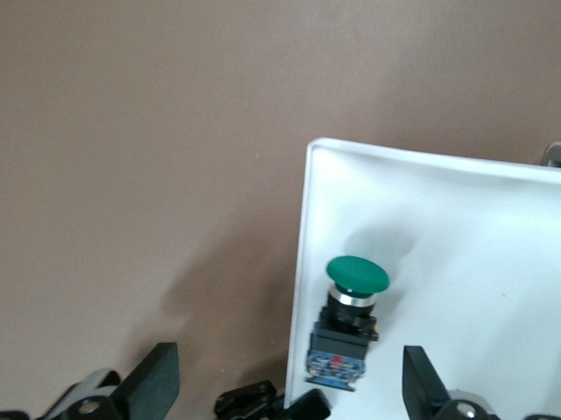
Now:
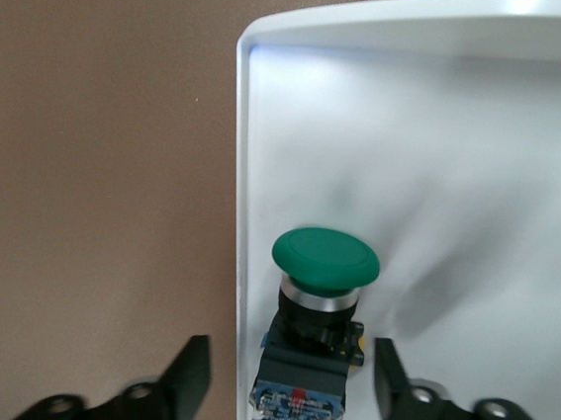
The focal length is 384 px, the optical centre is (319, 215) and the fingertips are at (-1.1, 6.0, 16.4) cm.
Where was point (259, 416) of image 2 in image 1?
[311, 374]
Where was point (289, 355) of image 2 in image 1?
[333, 334]
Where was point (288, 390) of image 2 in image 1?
[330, 357]
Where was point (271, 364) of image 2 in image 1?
[321, 339]
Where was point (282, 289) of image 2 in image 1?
[330, 291]
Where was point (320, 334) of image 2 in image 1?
[353, 320]
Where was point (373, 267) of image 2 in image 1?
[386, 282]
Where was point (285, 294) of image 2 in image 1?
[332, 295]
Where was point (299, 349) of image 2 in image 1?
[339, 330]
